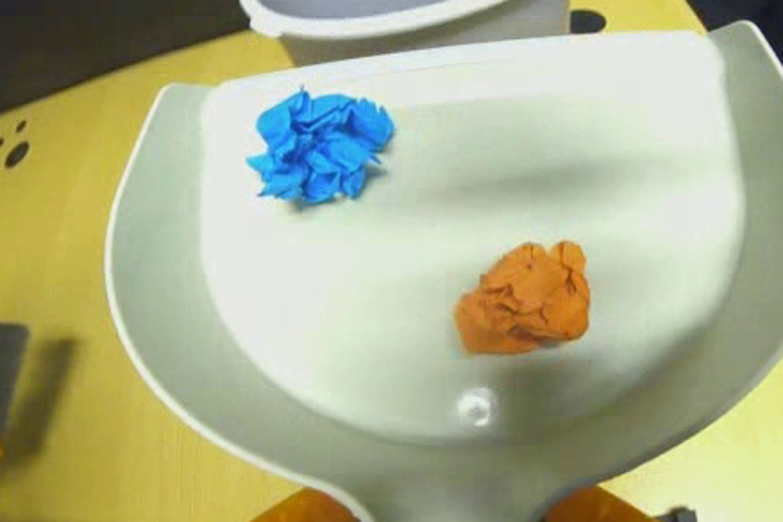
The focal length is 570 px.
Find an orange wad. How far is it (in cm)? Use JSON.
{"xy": [522, 297], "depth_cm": 15.4}
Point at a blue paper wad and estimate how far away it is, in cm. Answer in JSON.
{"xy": [322, 145], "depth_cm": 17.7}
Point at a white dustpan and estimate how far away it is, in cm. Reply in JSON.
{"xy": [660, 276], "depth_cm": 15.5}
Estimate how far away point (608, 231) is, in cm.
16.4
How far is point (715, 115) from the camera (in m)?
0.168
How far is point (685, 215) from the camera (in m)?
0.161
